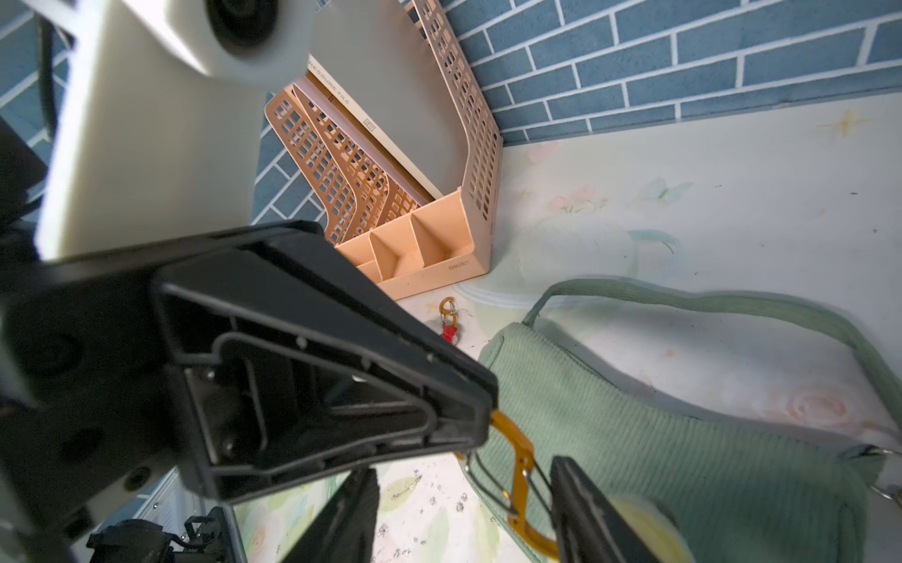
**Question:** The ribbed fabric near (762, 497) sideways from the fingers: how far?
A) right: 19 centimetres
B) left: 19 centimetres
**Answer:** A) right: 19 centimetres

**Question:** From the tips of the fingers, how far forward along the approach axis is the ribbed fabric near (762, 497)?
A) 12 centimetres
B) 6 centimetres
**Answer:** B) 6 centimetres

**Question:** Robot, how far up or down in your own frame do you need to shift to line up with the ribbed fabric near (762, 497)?
A) down: 11 centimetres
B) up: 11 centimetres
**Answer:** A) down: 11 centimetres

